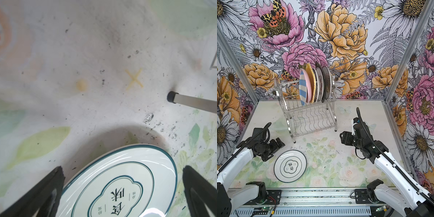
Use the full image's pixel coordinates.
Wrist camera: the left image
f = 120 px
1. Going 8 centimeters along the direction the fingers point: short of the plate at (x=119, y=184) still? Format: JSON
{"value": false}
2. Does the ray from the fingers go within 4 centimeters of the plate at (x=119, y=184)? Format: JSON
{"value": false}
